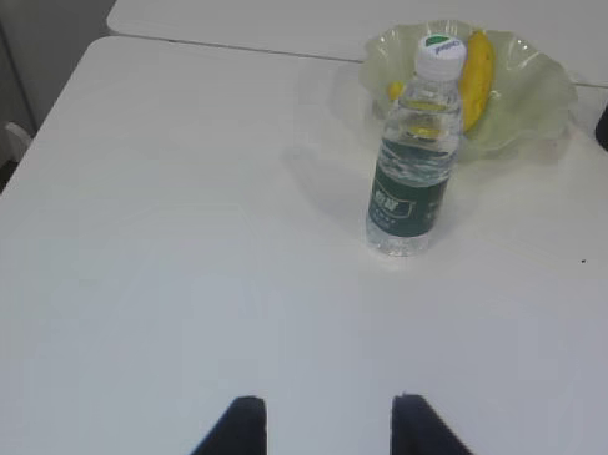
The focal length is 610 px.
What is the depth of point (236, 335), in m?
0.456
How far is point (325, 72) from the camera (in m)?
0.693
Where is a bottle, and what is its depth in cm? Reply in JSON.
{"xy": [422, 134], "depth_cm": 43.3}
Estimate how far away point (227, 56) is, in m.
0.701
